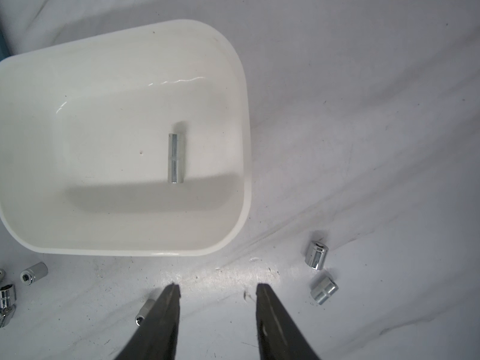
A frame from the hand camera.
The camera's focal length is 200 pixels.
[request] In the frame, is the small silver socket at pixel (8, 289) left or right of the gripper jaws?
A) right
B) left
[reply] B
[request] Seen in this image, does the gripper lie right or left of the shorter socket at pixel (36, 272)?
A) right
B) left
[reply] A
